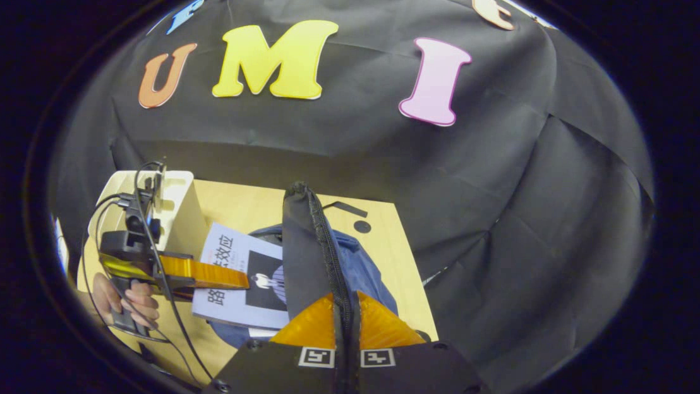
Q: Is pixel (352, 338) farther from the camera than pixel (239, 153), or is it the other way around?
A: Pixel (239, 153)
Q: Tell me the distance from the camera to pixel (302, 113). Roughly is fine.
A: About 54 centimetres
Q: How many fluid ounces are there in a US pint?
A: 16 US fluid ounces
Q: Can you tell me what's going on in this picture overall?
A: A wide-angle camera looks down on a light wooden table where a book lies on a blue fabric item, with gripper fingers in the foreground around a dark piece of fabric. At the left, a hand is holding another device with cables, next to a white container. Colourful letters decorate the dark cloth behind the table.
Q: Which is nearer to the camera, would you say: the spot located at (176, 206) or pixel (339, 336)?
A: Pixel (339, 336)
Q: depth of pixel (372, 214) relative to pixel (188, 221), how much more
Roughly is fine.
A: About 35 centimetres
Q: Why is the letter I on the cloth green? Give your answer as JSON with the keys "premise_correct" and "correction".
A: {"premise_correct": false, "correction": "The letter I is pink, not green."}
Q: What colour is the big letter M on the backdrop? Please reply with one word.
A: Yellow
